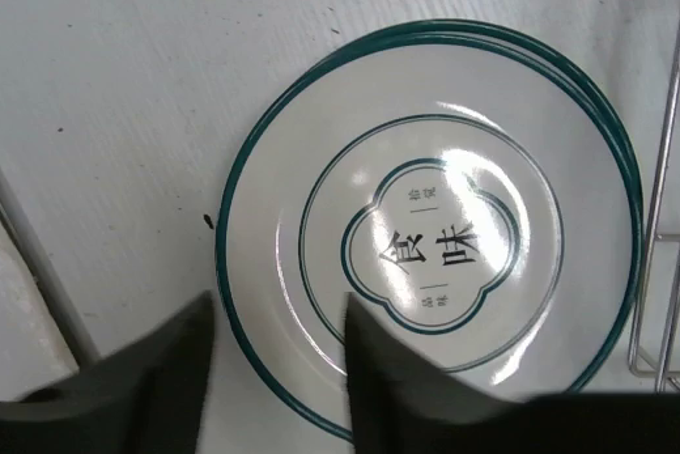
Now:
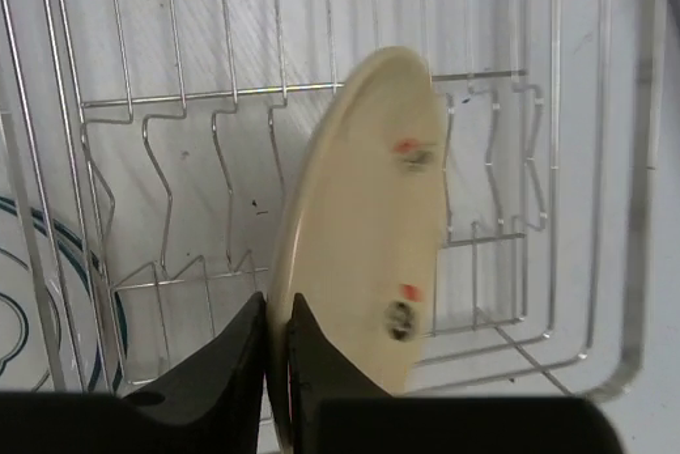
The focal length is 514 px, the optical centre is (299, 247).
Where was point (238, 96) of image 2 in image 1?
out of view
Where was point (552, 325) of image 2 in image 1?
out of view
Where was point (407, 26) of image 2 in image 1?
out of view
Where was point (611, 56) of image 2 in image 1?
out of view
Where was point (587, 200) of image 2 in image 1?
out of view
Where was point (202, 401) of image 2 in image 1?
on the gripper
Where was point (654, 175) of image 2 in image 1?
out of view
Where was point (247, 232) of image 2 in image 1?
out of view
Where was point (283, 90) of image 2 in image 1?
out of view
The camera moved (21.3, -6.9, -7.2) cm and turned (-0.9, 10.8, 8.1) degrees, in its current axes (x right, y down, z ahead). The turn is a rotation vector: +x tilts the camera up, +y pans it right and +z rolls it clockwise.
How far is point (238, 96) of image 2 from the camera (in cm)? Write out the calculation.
In image 1: out of view, so can't triangulate
Estimated depth ≈ 32.2 cm
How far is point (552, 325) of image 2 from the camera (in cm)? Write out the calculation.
In image 1: out of view, so can't triangulate
Estimated depth ≈ 39.9 cm
